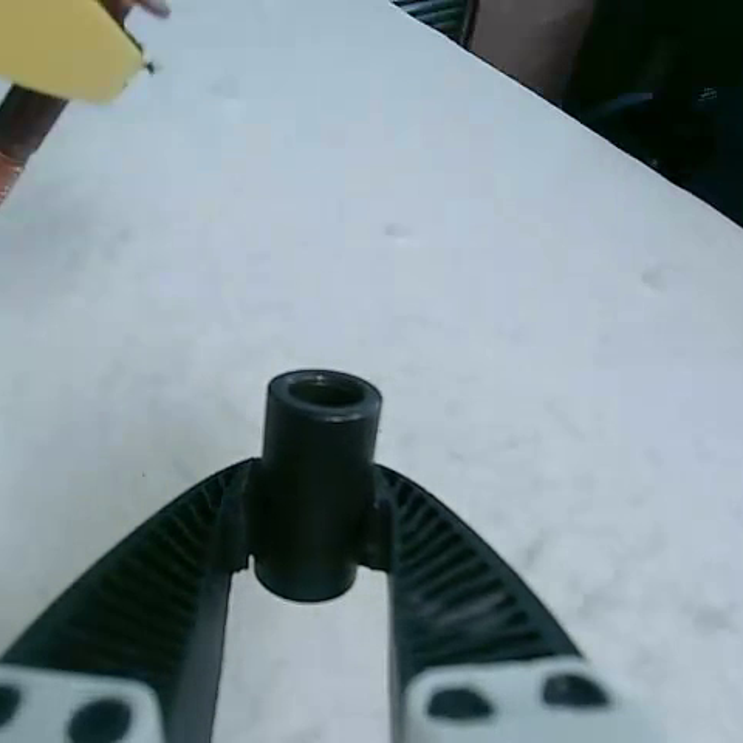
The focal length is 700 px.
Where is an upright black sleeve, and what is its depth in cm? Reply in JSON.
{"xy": [321, 475], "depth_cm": 10.7}
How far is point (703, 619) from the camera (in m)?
0.245
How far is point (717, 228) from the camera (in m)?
0.436
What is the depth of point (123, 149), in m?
0.356
